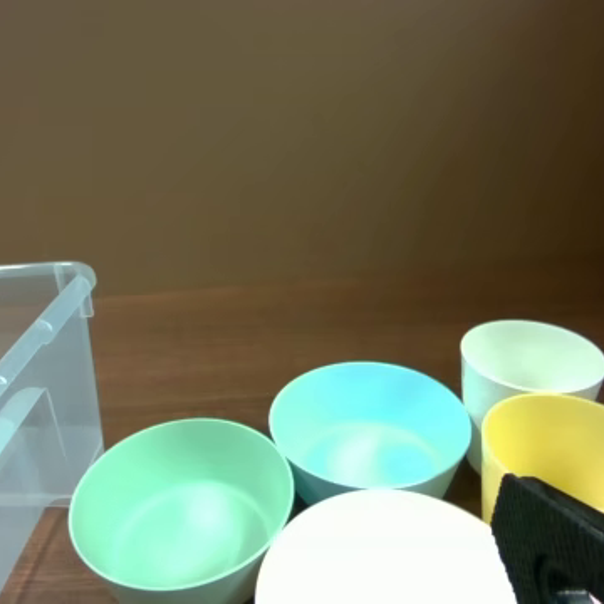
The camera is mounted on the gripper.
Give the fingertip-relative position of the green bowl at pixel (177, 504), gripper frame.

45 millimeters to the left, 183 millimeters down and 181 millimeters forward.

